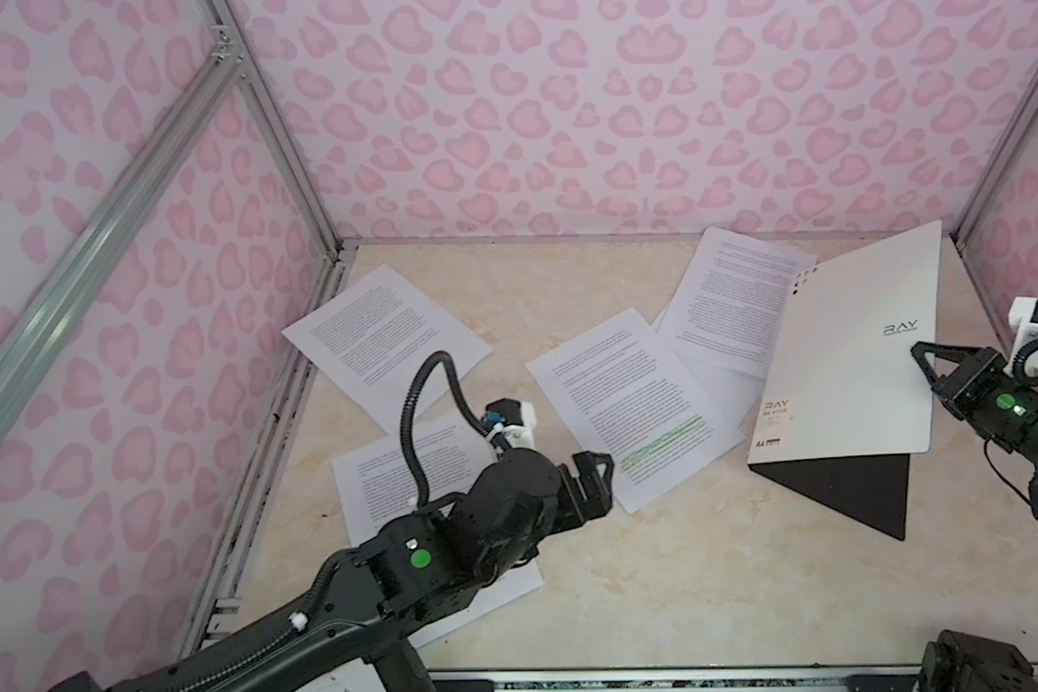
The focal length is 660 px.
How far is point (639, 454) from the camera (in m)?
0.958
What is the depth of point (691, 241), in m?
1.236
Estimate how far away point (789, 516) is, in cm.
87.1
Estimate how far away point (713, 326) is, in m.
1.099
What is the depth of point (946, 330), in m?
1.107
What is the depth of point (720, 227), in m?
1.257
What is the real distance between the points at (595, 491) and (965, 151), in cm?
89.3
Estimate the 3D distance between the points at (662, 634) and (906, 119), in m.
0.862
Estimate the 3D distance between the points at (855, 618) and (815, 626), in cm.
5.3
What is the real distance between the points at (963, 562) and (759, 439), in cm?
31.5
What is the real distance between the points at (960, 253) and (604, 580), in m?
0.900
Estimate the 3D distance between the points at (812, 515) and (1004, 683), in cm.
28.8
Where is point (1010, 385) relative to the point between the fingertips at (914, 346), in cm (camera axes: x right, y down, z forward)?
4.1, 2.8, -10.7
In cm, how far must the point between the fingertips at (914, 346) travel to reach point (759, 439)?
22.3
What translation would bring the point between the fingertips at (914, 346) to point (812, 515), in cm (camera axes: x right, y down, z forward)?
-6.9, 23.3, 14.3
